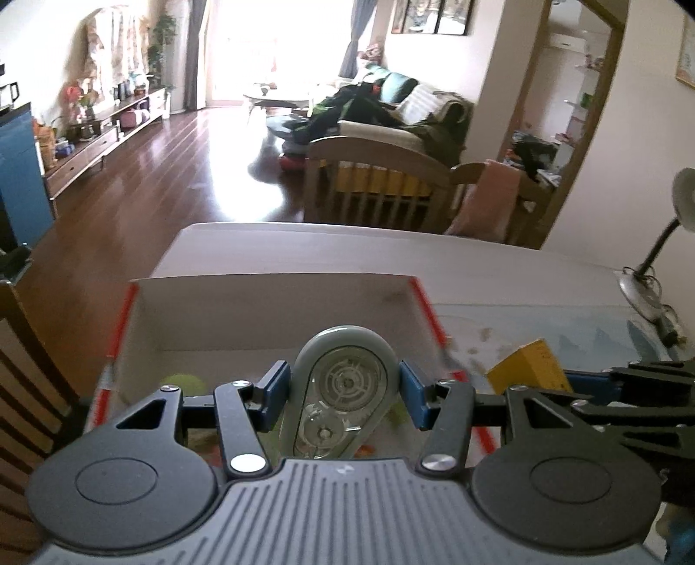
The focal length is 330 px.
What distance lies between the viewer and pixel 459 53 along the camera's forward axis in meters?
1.816

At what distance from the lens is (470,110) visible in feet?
5.816

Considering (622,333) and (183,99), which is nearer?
(622,333)

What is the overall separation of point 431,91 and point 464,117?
356mm

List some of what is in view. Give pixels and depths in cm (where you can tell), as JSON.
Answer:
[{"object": "open box", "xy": [278, 313], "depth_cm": 32.1}, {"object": "grey teardrop-shaped gadget", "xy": [343, 391], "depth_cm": 14.8}, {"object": "yellow-green ball", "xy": [183, 385]}, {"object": "desk lamp", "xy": [665, 244]}]

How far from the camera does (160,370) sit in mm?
305

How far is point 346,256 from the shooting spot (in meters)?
0.508

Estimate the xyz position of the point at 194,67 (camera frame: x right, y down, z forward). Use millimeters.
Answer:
(-1980, -2974, 3251)

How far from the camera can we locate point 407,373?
138mm

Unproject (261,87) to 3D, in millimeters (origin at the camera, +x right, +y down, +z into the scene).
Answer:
(-856, -2117, 2843)

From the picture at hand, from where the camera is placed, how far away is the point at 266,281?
0.293 metres

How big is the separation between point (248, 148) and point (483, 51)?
2.160 metres

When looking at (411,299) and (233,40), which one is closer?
(411,299)

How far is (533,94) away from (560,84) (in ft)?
2.334

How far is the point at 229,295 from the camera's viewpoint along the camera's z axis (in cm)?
29.3

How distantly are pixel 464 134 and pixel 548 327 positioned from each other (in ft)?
5.987

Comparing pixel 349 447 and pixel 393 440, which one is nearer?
pixel 349 447

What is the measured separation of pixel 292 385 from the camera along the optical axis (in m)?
0.145
